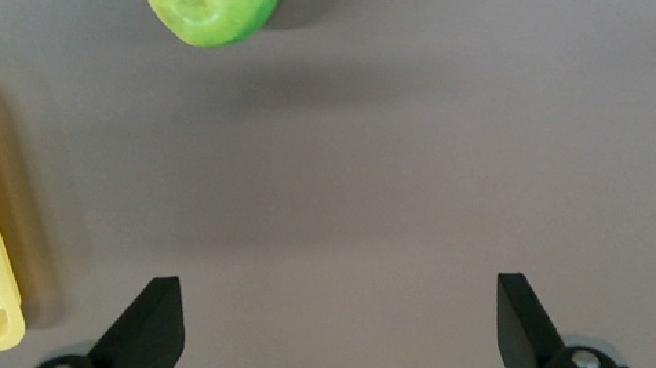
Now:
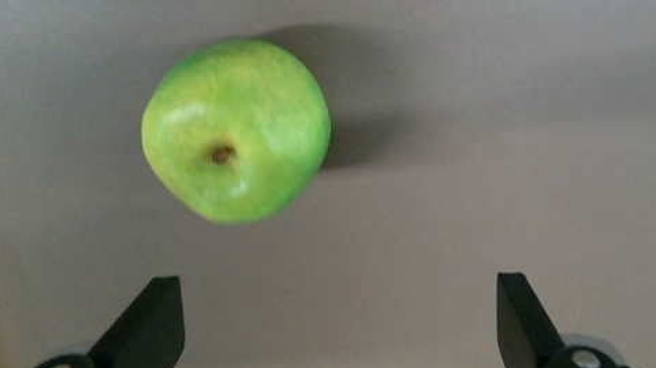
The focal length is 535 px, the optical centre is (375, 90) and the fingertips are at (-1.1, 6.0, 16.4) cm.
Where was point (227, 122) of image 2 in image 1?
out of view
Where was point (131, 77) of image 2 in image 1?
out of view
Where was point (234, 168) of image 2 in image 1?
[206, 2]
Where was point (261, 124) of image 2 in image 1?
out of view
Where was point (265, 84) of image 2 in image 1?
out of view
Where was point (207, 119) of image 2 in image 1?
out of view
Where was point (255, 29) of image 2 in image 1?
out of view
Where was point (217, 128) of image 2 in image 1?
out of view
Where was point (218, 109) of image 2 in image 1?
out of view
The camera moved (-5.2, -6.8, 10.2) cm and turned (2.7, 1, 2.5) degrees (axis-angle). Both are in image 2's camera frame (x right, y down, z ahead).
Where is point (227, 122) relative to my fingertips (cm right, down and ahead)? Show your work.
Match in image 1: out of view, so can't triangulate
Estimated depth ≈ 22.1 cm
Right of the camera = (x − centre x) × depth / focal length = (227 − 375) × 22.1 / 535 = -6.1 cm
Down from the camera = (y − centre y) × depth / focal length = (122 − 90) × 22.1 / 535 = 1.3 cm
Offset = (right, down, depth) − fingertips = (-6.1, 1.3, 22.1) − (-1.1, 6.0, 16.4) = (-5.0, -4.7, 5.7) cm
If I closed now, would that point be between the fingertips? no
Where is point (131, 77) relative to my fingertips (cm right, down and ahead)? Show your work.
Match in image 1: out of view, so can't triangulate
Estimated depth ≈ 28.4 cm
Right of the camera = (x − centre x) × depth / focal length = (131 − 375) × 28.4 / 535 = -13.0 cm
Down from the camera = (y − centre y) × depth / focal length = (77 − 90) × 28.4 / 535 = -0.7 cm
Offset = (right, down, depth) − fingertips = (-13.0, -0.7, 28.4) − (-1.1, 6.0, 16.4) = (-11.9, -6.7, 12.0) cm
If I closed now, would that point be between the fingertips? no
